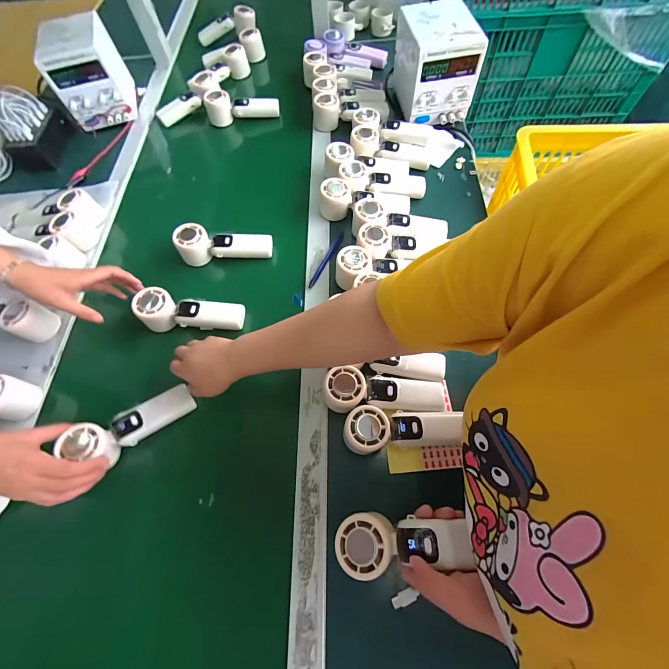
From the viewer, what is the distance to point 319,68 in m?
0.755

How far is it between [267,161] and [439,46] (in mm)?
395

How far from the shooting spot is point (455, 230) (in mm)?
604

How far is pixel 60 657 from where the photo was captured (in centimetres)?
41.2

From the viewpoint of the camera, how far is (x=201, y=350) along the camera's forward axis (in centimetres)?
42.8

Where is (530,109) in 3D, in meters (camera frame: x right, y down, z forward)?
(0.621, -0.713, 1.052)

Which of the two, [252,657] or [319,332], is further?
[252,657]

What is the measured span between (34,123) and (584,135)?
111.2 cm

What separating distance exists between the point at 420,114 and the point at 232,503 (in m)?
0.882

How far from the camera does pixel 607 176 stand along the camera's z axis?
0.169 metres

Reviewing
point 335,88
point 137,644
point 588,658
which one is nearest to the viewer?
point 588,658

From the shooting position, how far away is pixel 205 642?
45.9 cm

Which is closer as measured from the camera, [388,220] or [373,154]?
[388,220]

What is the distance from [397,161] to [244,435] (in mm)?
643

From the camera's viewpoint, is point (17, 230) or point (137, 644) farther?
point (17, 230)

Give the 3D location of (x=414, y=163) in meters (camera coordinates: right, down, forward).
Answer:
(0.163, -0.346, 0.671)

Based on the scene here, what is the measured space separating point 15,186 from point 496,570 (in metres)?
1.087

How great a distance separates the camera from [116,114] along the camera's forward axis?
773 millimetres

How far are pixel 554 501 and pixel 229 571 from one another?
1.811 feet

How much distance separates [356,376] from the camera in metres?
0.448

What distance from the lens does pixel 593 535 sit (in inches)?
7.32

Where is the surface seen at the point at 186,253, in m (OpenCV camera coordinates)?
(-0.259, -0.141, 0.580)

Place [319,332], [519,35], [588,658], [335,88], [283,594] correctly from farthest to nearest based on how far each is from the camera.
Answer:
[519,35] > [335,88] > [283,594] > [319,332] > [588,658]
